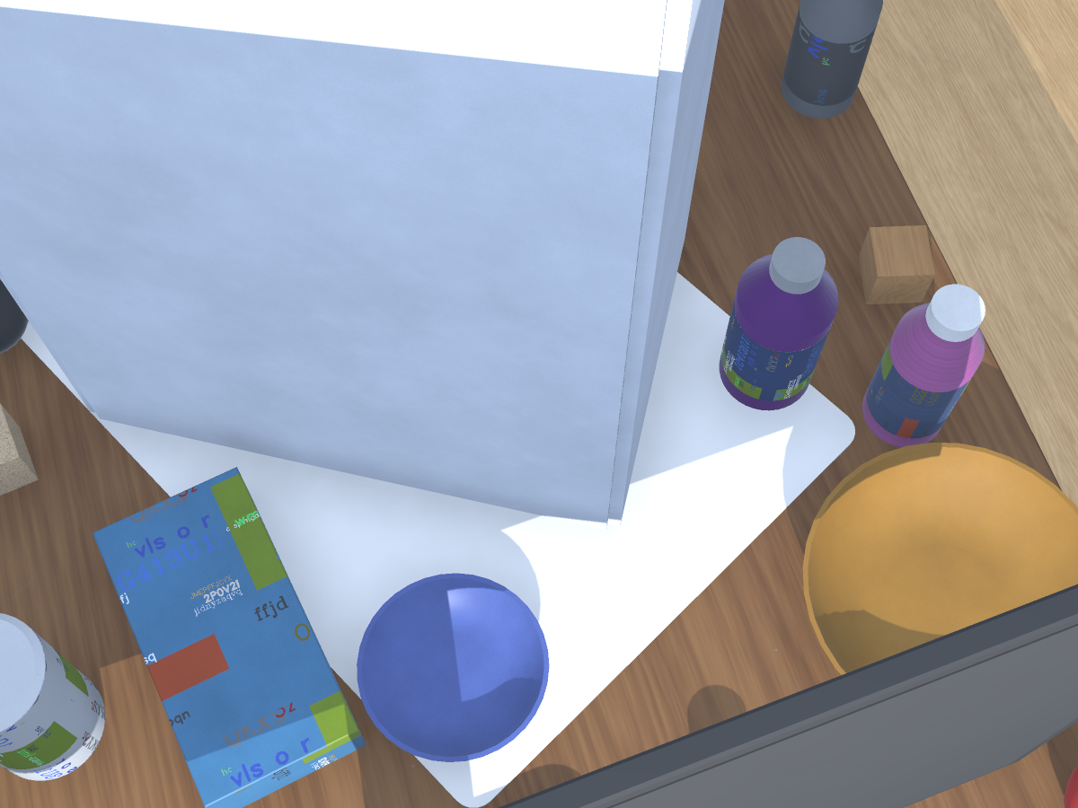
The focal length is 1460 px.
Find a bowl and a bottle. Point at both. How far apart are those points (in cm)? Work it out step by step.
Bowl: pixel (932, 548), depth ≈ 89.9 cm
Bottle: pixel (926, 367), depth ≈ 84.2 cm
Offset in the image plane ≈ 11.2 cm
Depth offset = 89.9 − 84.2 = 5.7 cm
Distance = √(offset in the image plane² + depth offset²) = √(11.2² + 5.7²) = 12.6 cm
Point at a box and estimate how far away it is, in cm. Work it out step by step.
Position in the image: (227, 643)
Opposite edges: (159, 502), (289, 783)
Apparent span = √((289 − 159)² + (783 − 502)²) = 310 px
Physical span ≈ 18.3 cm
Distance = focal length × physical span ÷ apparent span = 1460 × 18.3 ÷ 310 = 86.2 cm
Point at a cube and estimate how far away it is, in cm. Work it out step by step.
Position in the image: (896, 265)
Opposite edges: (894, 226), (898, 302)
Apparent span = √((898 − 894)² + (302 − 226)²) = 76 px
Physical span ≈ 5.1 cm
Distance = focal length × physical span ÷ apparent span = 1460 × 5.1 ÷ 76 = 98.0 cm
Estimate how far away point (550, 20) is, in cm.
48.5
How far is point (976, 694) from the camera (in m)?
0.423
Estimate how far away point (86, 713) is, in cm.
82.1
